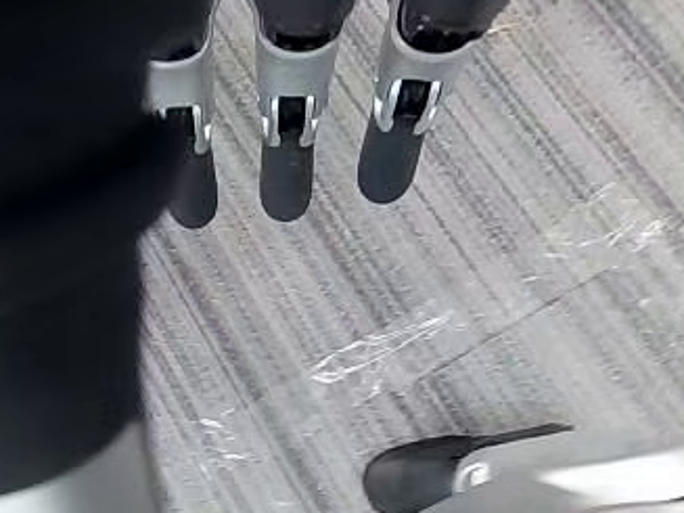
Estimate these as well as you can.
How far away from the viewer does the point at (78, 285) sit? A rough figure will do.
5cm
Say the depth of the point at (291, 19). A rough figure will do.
14cm
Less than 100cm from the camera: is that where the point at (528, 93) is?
Yes
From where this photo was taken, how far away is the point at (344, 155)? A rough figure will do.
64cm
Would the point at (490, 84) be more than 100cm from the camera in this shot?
No
